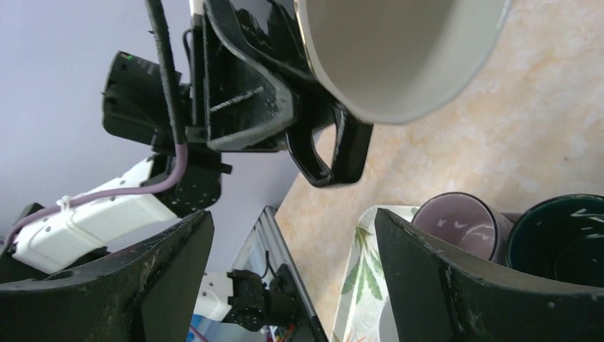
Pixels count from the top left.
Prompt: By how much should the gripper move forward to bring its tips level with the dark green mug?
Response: about 0.043 m

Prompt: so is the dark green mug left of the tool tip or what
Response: no

